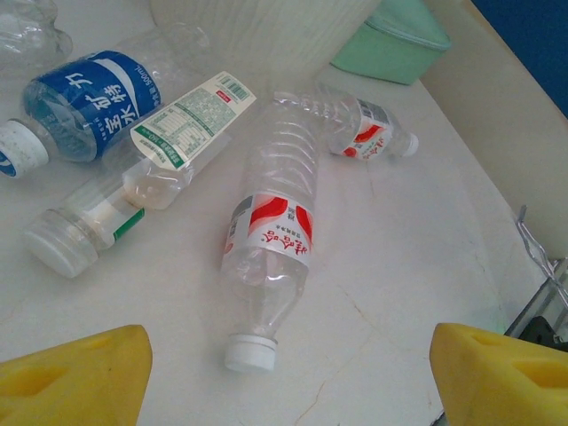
Q: Seen from the camera, does reaching the green-printed white label at <172, 137> from its left put the hand between the blue-labelled bottle at <80, 104> and the green-printed white label at <172, 137>?
A: yes
Q: If I poke the right side of the green-printed white label at <172, 137>, as seen in the image, does it move closer to the blue-labelled bottle at <80, 104>?
A: yes
